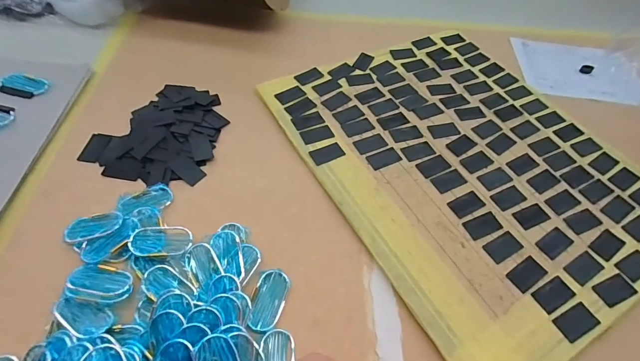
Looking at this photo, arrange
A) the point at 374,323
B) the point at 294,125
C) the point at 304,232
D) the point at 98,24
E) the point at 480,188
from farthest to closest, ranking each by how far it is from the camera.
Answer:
the point at 98,24, the point at 294,125, the point at 480,188, the point at 304,232, the point at 374,323

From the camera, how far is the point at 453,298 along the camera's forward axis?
0.343 meters

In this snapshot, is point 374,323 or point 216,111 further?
point 216,111

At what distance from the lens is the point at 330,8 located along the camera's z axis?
2.575 feet

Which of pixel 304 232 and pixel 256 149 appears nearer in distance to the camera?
pixel 304 232

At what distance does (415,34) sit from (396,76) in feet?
0.404

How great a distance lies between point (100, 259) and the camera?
1.138 ft

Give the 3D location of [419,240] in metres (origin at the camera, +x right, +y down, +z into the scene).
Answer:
(0.106, 0.064, 0.381)

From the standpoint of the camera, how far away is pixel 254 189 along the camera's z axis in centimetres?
41.5

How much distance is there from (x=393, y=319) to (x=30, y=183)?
41.5 centimetres

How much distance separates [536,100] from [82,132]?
0.637m

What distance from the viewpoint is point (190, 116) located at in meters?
0.467

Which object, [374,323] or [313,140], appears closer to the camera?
[374,323]

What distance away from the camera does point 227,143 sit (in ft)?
1.487

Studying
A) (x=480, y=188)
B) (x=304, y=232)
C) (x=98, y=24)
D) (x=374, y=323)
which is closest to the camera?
(x=374, y=323)

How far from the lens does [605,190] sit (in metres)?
0.441

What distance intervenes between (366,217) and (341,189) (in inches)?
1.78

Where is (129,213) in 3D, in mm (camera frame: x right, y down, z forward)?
(-203, 35, 377)

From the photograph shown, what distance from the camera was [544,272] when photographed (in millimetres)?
368

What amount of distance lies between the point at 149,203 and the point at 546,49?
2.269 ft

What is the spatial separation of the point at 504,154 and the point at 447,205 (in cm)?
12.7

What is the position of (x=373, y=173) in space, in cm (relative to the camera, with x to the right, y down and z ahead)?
(6.5, -0.8, 43.3)

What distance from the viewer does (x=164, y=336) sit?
284mm
